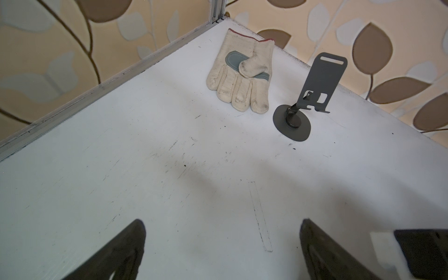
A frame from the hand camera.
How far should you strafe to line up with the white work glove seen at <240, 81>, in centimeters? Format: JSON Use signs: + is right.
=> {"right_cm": 3.7}
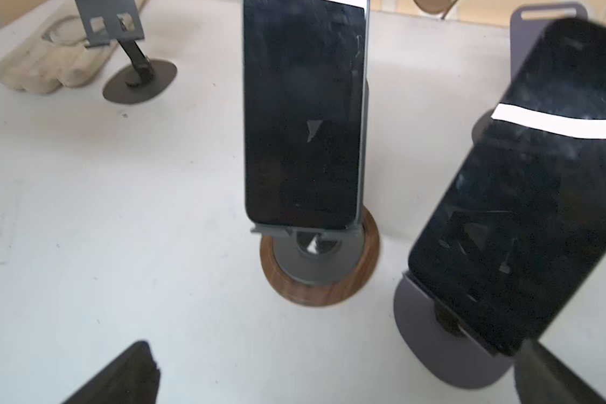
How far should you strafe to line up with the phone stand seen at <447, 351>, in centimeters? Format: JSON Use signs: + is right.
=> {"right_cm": 7.4}
